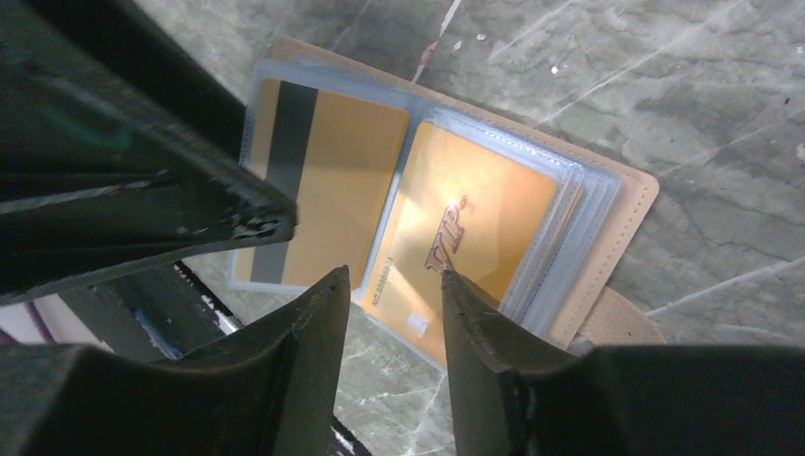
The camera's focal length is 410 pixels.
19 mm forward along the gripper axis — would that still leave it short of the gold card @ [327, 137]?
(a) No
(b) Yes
b
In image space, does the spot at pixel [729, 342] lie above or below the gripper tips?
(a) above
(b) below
b
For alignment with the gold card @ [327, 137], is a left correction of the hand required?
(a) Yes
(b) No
a
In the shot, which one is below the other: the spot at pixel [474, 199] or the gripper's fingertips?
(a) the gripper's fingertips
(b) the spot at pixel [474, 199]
a
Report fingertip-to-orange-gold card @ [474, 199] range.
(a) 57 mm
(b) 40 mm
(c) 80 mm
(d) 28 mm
b
